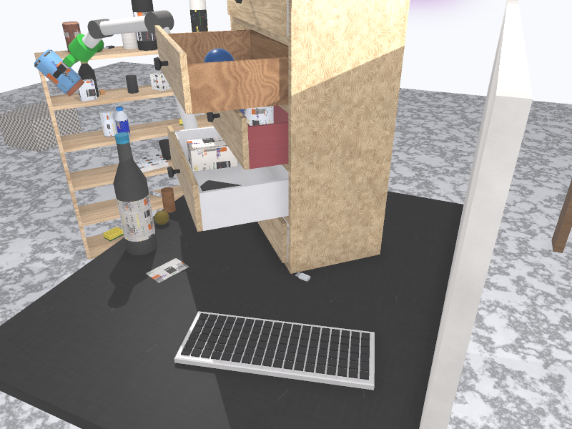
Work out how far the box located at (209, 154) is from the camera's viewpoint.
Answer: Looks like 1225mm.
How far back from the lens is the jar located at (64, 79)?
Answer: Around 1500mm.
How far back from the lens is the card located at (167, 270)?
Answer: Around 1083mm.
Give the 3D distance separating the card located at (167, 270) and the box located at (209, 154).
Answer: 335mm
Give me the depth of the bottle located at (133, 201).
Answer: It's roughly 1070mm from the lens.
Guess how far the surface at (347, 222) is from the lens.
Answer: The camera is 1060mm from the surface at (347, 222).
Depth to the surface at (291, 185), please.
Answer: It's about 961mm away.
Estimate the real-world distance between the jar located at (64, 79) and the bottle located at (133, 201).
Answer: Looks like 700mm.
